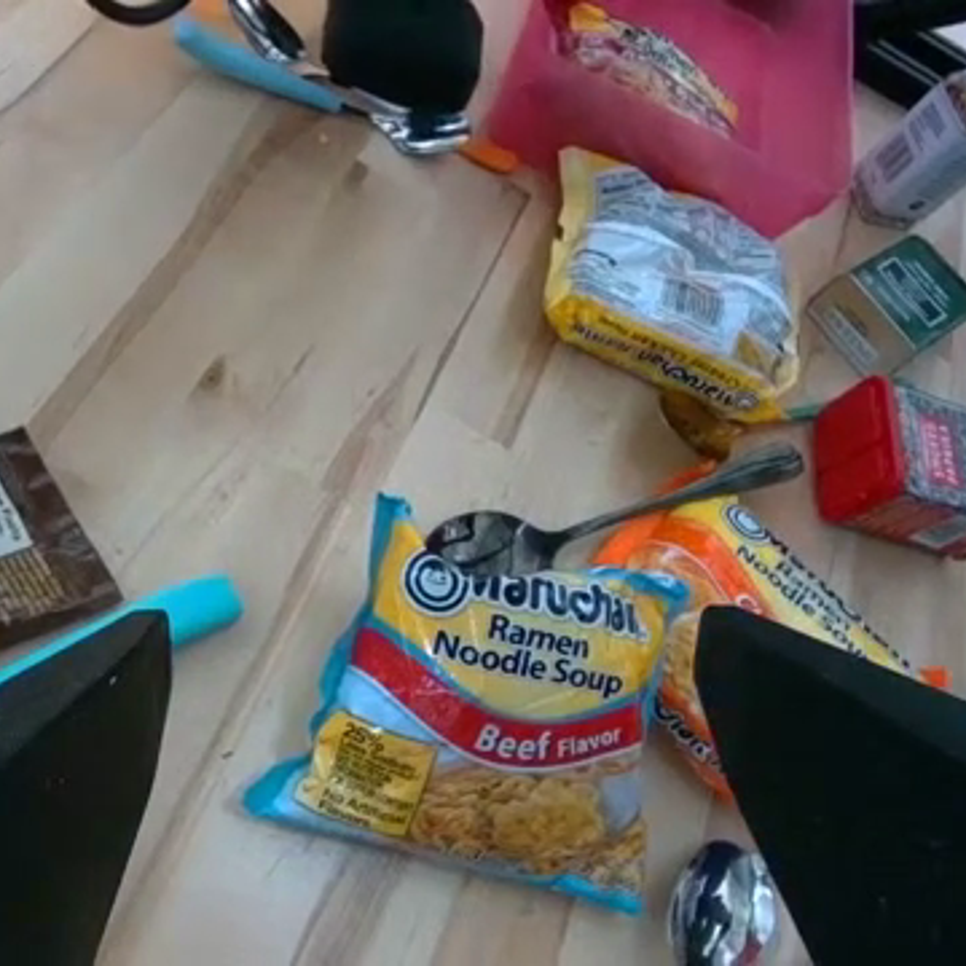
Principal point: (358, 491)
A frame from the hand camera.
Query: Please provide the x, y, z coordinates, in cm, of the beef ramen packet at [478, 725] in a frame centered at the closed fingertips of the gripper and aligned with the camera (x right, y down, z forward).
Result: (2.8, 5.6, 16.7)
